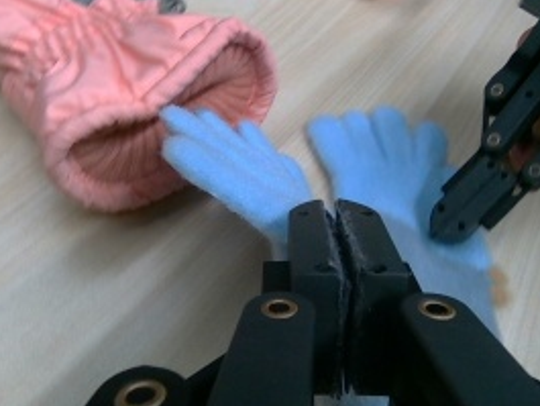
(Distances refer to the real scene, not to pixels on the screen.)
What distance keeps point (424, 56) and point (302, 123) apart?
12.6 centimetres

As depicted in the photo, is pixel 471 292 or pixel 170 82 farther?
pixel 471 292

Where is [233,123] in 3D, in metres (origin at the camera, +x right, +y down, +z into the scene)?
(-0.015, -0.033, 0.187)

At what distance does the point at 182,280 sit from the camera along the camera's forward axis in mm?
164

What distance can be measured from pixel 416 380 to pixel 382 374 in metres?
0.016

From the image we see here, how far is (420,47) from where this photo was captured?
0.298 meters

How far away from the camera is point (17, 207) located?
0.535ft

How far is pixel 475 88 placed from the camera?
0.949 ft

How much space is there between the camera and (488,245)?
0.703ft

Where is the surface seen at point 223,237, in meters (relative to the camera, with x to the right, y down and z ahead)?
(-0.019, 0.014, 0.178)

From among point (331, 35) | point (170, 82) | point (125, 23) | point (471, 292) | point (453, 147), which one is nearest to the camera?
point (170, 82)

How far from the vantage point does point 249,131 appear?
0.180 meters

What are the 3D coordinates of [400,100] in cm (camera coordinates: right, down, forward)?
(7.8, -6.1, 25.9)

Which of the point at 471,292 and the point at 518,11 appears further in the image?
the point at 518,11

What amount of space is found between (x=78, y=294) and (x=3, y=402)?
3.7 cm

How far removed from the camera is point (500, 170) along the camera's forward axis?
179 mm

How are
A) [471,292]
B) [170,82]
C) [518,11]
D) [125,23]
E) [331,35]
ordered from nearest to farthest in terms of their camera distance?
[170,82]
[125,23]
[471,292]
[331,35]
[518,11]

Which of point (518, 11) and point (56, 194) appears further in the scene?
point (518, 11)

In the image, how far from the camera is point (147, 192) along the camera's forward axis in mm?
165

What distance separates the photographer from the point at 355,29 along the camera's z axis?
11.38 inches

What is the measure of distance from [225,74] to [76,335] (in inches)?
4.26

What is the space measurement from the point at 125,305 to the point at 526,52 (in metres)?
0.187

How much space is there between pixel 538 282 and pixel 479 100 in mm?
128
